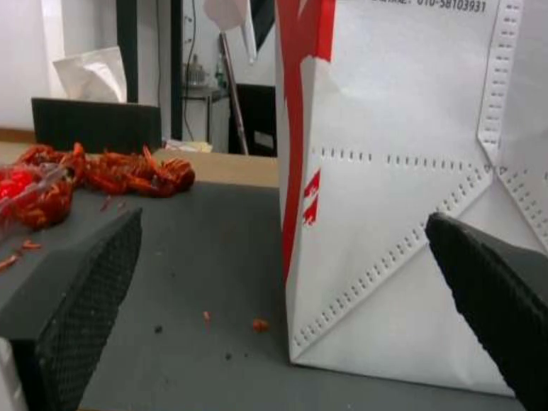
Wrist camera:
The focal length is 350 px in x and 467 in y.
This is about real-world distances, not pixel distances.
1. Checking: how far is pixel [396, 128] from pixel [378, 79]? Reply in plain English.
~21 millimetres
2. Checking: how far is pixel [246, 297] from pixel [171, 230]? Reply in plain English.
~138 millimetres
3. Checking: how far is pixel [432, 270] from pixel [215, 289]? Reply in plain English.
~160 millimetres
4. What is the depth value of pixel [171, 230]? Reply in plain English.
I'd say 370 millimetres.
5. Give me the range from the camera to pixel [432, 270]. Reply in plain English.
Around 190 millimetres.
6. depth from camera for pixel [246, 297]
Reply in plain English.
I'd say 271 millimetres.
